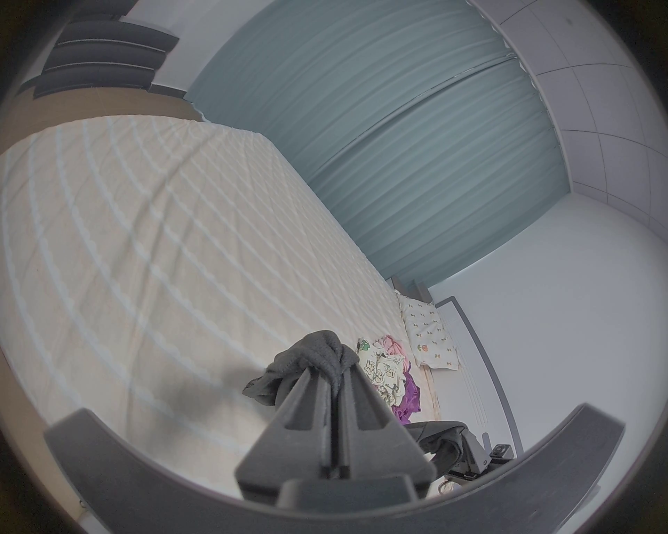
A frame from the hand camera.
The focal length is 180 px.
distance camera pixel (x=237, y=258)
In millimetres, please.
In this image, the depth of pixel (x=237, y=258) is roughly 400 millimetres.
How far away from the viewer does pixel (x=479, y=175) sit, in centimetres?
Looking through the camera, pixel (x=479, y=175) is about 123.7 centimetres away.
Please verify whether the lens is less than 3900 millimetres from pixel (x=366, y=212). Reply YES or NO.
YES.
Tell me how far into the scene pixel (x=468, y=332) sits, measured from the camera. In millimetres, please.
The z-distance from the camera to pixel (x=468, y=332) is 1174 millimetres.
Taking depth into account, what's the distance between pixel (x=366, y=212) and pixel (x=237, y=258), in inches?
Straight-line distance, pixel (x=366, y=212) to pixel (x=237, y=258): 53.9 inches.
